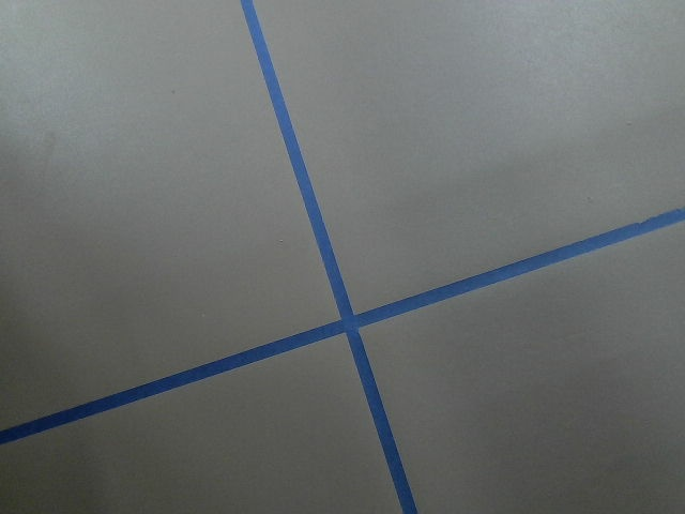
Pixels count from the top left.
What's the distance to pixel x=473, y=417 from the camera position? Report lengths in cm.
36.1
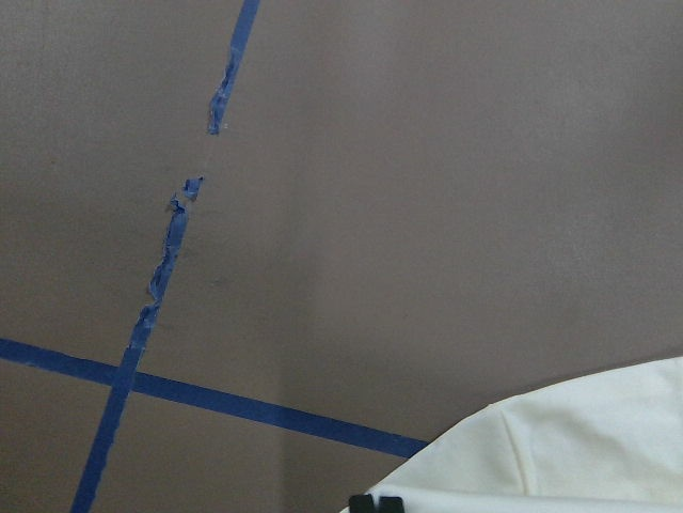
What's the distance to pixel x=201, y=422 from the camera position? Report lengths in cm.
24.9
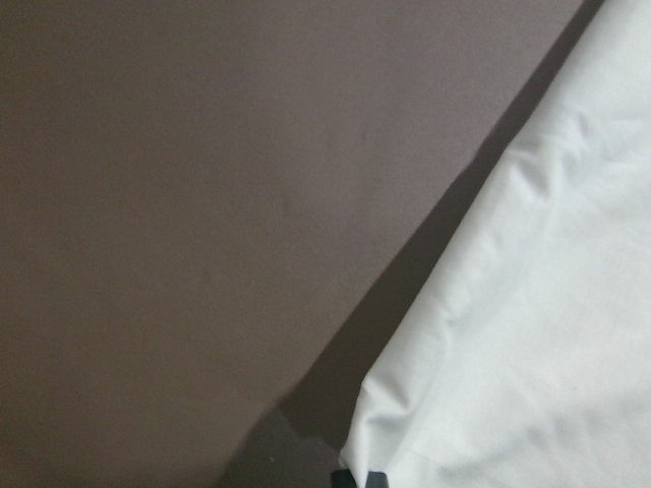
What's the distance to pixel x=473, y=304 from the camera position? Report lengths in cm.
18.0
